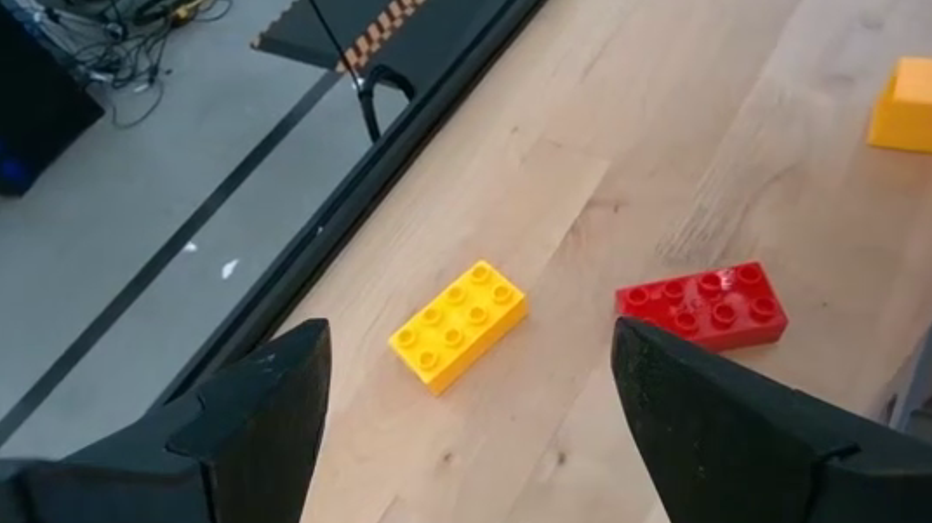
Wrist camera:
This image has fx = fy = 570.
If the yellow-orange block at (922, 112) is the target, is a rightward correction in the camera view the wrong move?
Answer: No
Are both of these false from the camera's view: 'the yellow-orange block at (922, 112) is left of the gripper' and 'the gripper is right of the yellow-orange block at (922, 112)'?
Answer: Yes
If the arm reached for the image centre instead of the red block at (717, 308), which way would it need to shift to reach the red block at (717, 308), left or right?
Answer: Right
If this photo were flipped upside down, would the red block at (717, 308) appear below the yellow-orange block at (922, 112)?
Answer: No
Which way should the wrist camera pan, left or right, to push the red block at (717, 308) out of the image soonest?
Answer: Left
